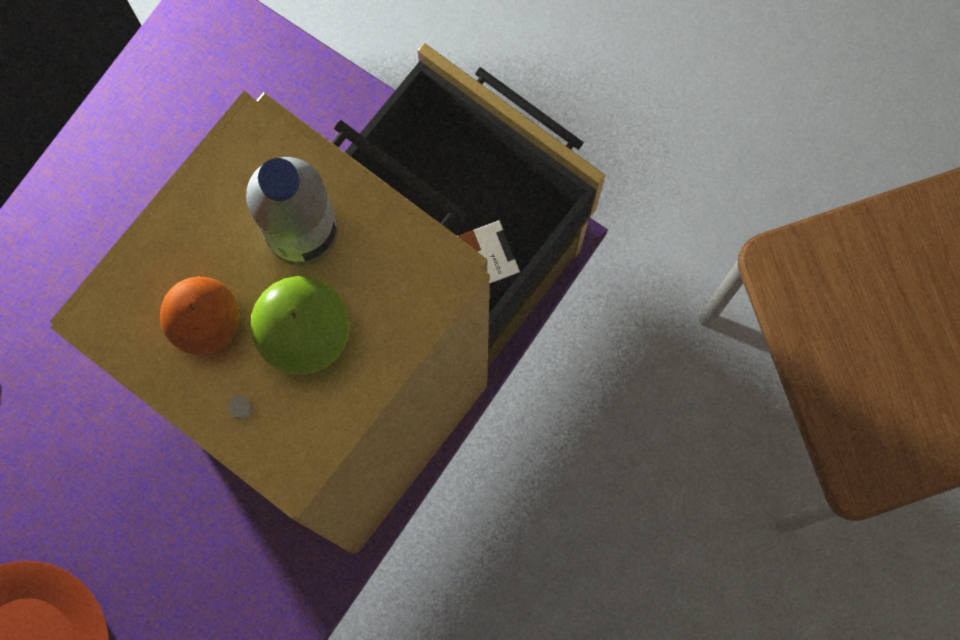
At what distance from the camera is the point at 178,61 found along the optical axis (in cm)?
196.9

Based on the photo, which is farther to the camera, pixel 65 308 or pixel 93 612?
pixel 93 612

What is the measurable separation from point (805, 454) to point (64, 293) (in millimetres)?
1337

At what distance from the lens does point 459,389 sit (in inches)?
64.86

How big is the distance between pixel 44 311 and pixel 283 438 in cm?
75.4

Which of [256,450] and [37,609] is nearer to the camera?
[256,450]

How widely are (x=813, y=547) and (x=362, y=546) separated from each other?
106.0 centimetres

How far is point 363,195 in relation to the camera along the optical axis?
1.302 m

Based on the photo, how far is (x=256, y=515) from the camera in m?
1.855

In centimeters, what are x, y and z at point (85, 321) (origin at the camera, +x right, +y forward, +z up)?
(-32.9, 128.1, -0.1)

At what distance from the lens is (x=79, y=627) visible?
1.821m

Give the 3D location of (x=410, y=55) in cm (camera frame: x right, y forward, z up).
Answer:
(-12.7, 279.7, 48.2)

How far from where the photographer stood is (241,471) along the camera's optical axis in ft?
4.122

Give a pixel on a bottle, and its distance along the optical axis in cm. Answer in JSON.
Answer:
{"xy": [292, 210], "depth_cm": 116.7}

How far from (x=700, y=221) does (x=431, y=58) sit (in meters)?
1.174

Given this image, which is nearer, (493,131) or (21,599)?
(493,131)

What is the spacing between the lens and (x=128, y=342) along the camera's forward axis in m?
1.278

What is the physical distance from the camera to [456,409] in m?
1.752
